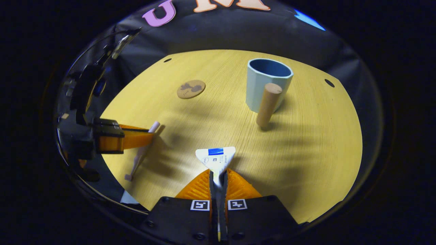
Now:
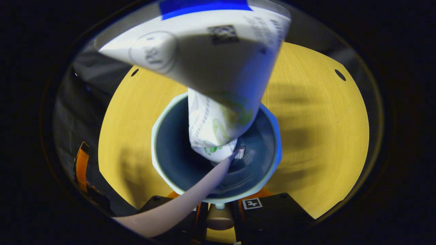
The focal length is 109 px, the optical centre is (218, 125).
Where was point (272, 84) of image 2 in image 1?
hidden
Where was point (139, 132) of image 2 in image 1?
[162, 90]
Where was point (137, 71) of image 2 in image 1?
[170, 60]
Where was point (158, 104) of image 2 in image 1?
[185, 77]
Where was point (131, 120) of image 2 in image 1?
[157, 85]
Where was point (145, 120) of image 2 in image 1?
[171, 84]
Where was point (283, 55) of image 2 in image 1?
hidden
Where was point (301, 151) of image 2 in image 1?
[284, 110]
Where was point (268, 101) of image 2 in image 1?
hidden
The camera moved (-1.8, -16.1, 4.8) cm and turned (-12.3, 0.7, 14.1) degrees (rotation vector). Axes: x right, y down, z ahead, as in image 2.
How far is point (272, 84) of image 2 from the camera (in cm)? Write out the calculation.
Same point in image 1: hidden, so can't triangulate
Estimated depth ≈ 18.2 cm
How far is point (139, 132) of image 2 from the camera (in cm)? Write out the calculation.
Same point in image 1: (162, 90)
Lens distortion: too large to triangulate
Estimated depth ≈ 22.5 cm
